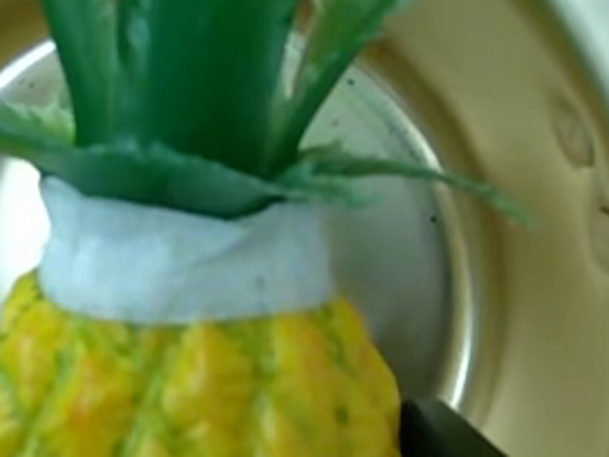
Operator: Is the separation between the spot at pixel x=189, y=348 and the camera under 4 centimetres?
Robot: no
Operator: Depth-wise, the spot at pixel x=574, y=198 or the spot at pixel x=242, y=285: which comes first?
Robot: spot at pixel x=242, y=285
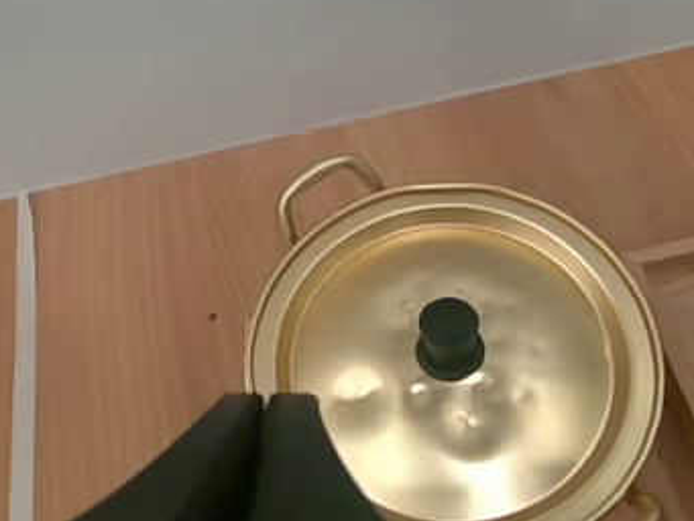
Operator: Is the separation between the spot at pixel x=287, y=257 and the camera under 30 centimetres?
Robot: no
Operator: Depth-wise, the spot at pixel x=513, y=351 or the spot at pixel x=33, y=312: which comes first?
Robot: spot at pixel x=513, y=351
